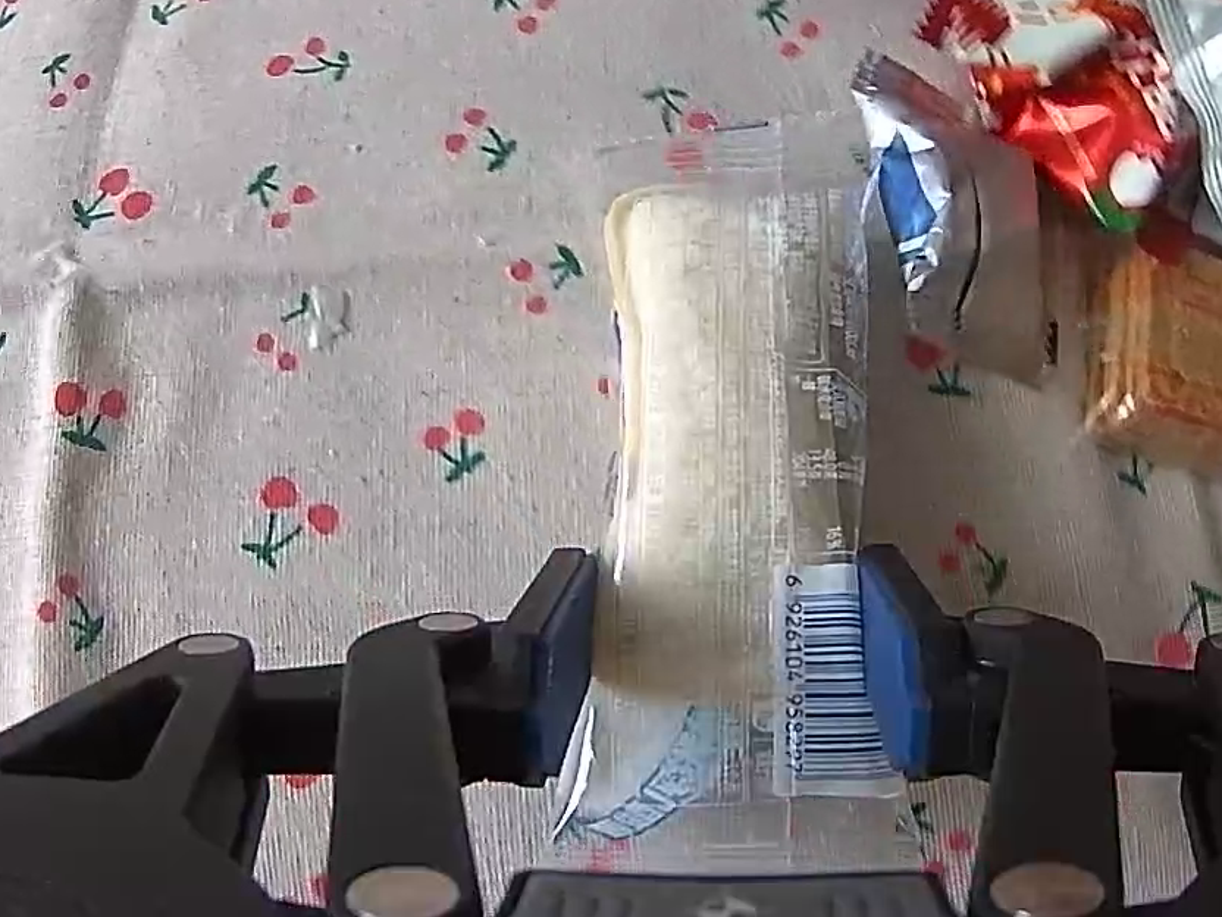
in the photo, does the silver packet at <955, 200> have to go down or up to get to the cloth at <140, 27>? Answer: up
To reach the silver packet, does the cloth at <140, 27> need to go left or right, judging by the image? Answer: right
